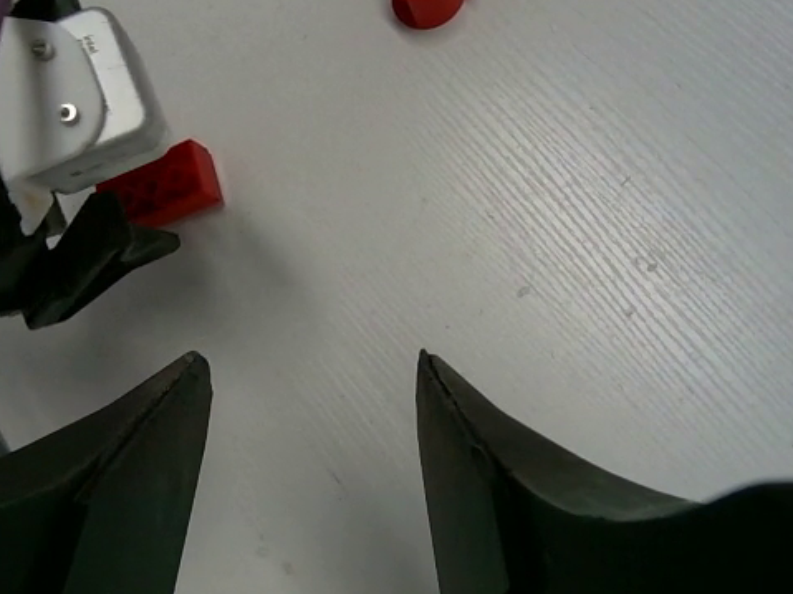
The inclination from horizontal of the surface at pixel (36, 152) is 20 deg.
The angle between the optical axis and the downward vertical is 14 deg.
